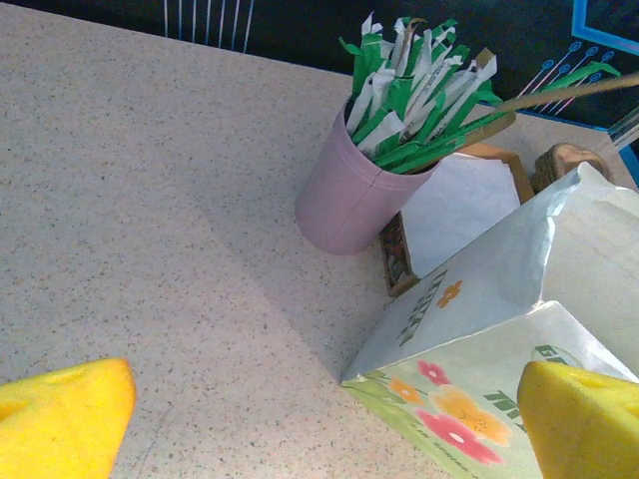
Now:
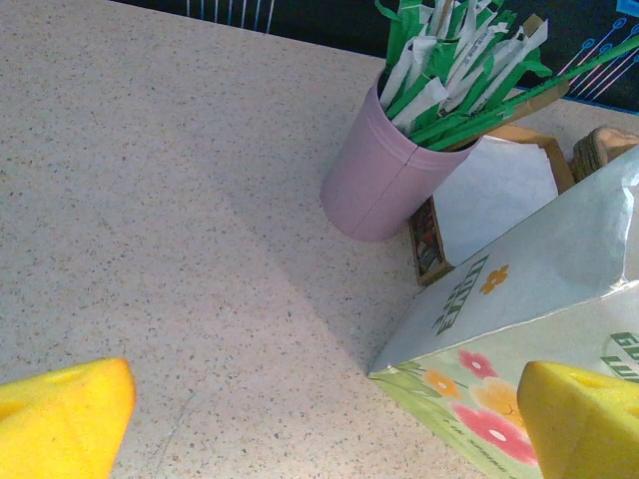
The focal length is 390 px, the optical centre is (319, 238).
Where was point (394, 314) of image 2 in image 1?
[366, 325]
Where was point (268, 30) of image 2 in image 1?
[244, 49]
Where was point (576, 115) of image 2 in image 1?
[539, 130]
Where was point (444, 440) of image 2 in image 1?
[413, 443]
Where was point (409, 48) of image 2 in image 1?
[369, 82]
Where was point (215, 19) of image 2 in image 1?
[192, 39]
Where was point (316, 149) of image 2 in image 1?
[290, 166]
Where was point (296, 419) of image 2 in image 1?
[271, 428]
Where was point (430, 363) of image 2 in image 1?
[394, 372]
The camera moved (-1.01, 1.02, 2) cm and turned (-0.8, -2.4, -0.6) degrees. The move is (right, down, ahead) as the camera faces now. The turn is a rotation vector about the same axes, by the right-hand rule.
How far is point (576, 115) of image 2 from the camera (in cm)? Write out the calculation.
Match in image 1: (539, 130)
Lens distortion: small
With the camera's turn undone = (539, 130) rotated by (0.8, 2.4, 0.6) degrees = (563, 124)
Parallax in x = 563 − 576 = -13 px
Pixels from centre = 563 − 319 = 244 px
Depth = (focal length × move right − pixels from centre × move ahead) / parallax = (390 × (-1.01) − 244 × 2) / (-13) = (-393.9 − 488) / (-13) = -881.9 / (-13) = 67.8 cm
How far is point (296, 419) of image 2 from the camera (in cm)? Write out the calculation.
Match in image 1: (271, 428)
Lens distortion: small
With the camera's turn undone = (271, 428) rotated by (0.8, 2.4, 0.6) degrees = (286, 420)
Parallax in x = 286 − 296 = -10 px
Pixels from centre = 286 − 319 = -33 px
Depth = (focal length × move right − pixels from centre × move ahead) / parallax = (390 × (-1.01) − (-33) × 2) / (-10) = (-393.9 − (-66)) / (-10) = -327.9 / (-10) = 32.8 cm
